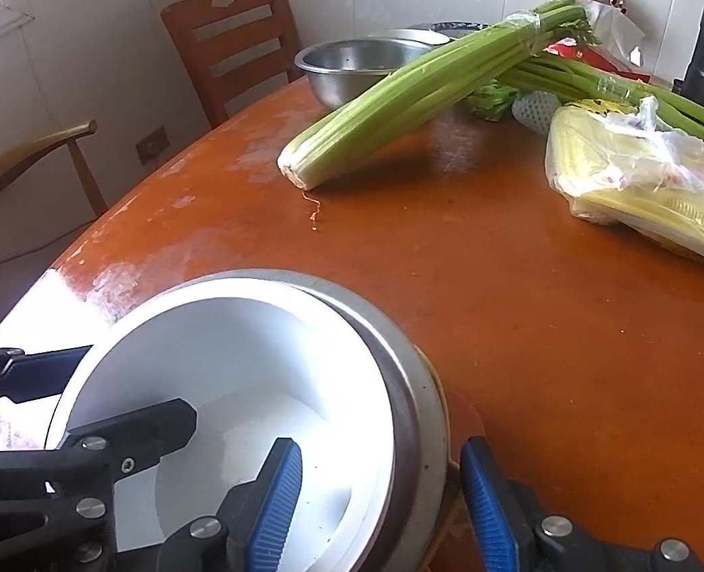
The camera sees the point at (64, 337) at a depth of 240 mm.
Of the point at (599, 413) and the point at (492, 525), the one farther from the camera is the point at (599, 413).
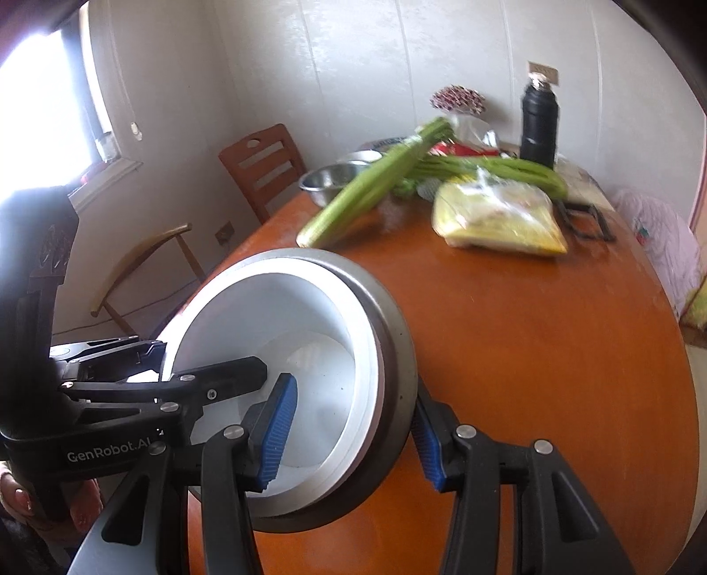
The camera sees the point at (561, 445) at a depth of 171 mm.
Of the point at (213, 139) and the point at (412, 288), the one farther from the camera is the point at (213, 139).
